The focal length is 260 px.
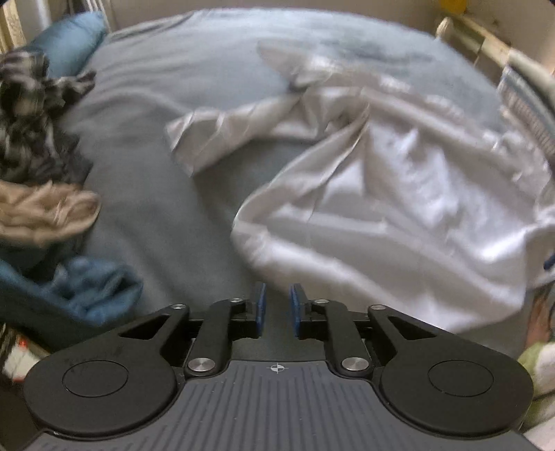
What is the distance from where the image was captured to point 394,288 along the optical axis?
0.205 m

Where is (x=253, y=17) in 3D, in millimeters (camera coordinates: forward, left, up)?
(589, 76, 638)

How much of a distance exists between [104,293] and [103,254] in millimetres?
86

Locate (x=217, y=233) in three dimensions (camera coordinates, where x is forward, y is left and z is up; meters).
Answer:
(0.247, 0.060, -0.005)

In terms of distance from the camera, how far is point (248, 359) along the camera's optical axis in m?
0.195

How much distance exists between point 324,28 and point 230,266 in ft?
2.340

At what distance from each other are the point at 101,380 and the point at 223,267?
18.4 cm

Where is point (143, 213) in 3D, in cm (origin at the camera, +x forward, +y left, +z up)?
(25.2, 14.6, 1.6)

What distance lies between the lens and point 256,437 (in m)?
0.040

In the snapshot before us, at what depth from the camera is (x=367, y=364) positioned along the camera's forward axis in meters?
0.061

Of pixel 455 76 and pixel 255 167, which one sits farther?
pixel 455 76

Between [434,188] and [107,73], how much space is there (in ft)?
2.171

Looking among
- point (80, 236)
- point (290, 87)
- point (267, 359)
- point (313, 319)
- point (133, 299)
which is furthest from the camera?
point (290, 87)

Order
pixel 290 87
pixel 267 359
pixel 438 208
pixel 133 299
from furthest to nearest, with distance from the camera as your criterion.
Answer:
pixel 290 87, pixel 438 208, pixel 267 359, pixel 133 299

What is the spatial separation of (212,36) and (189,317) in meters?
0.659

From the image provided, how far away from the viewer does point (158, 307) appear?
206mm

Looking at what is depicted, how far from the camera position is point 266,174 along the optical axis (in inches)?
11.27

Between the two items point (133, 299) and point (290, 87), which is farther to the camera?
point (290, 87)

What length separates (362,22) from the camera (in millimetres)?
663

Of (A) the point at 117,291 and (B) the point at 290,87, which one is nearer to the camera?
(A) the point at 117,291

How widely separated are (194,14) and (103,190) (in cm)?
76.6

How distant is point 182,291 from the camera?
216mm

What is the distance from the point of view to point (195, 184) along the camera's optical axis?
0.897 feet
